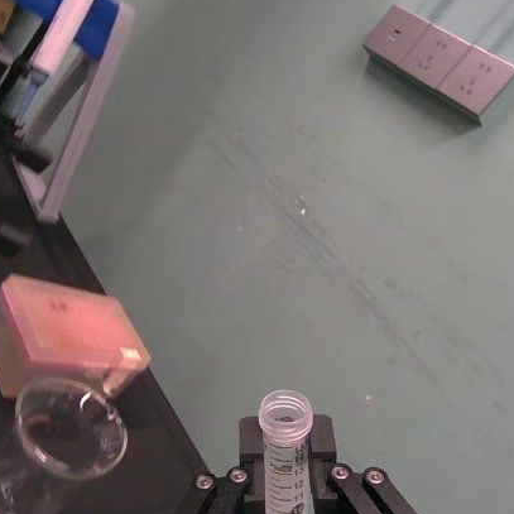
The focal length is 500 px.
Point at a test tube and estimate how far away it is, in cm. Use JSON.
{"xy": [286, 413], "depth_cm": 15.2}
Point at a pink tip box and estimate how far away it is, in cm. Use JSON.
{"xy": [42, 328], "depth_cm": 37.5}
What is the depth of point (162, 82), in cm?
112.8
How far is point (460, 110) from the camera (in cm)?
76.1
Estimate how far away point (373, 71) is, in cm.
85.9
